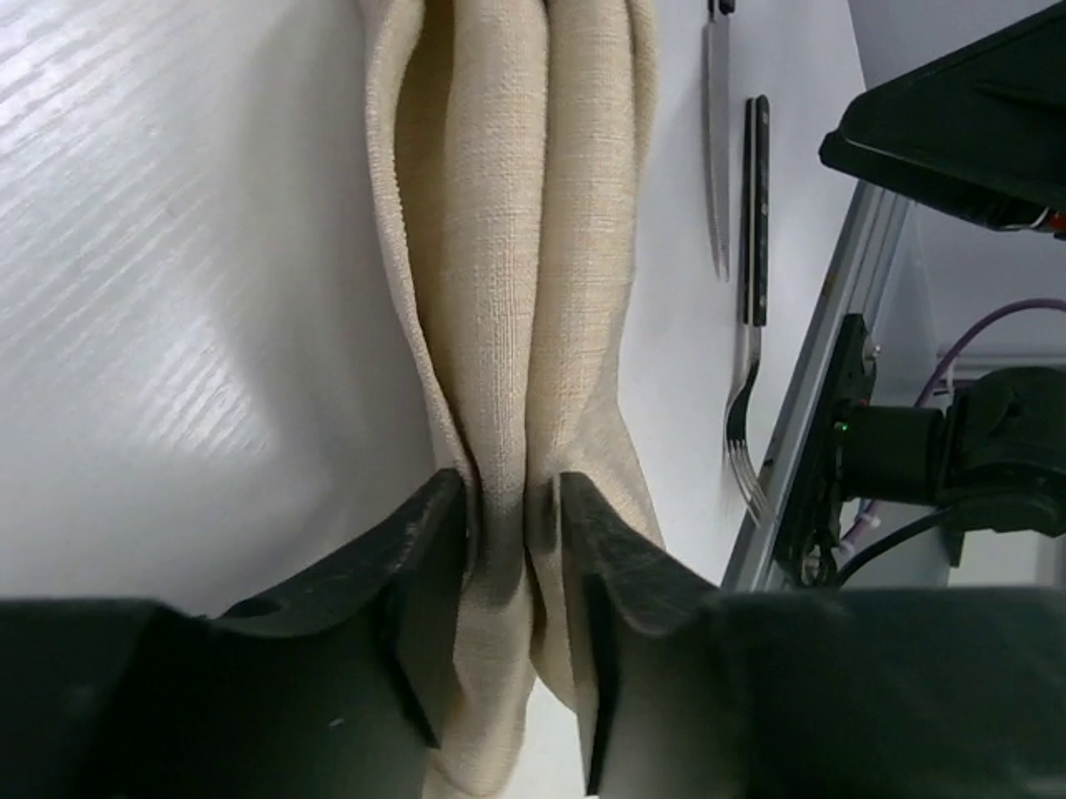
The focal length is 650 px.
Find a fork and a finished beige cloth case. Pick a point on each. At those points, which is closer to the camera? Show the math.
Fork: at (757, 112), depth: about 32.2 cm
Finished beige cloth case: at (508, 107), depth: about 13.3 cm
Compare the depths: 13.3 < 32.2
Answer: finished beige cloth case
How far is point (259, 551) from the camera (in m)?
0.145
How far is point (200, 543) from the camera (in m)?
0.135
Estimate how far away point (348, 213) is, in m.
0.159
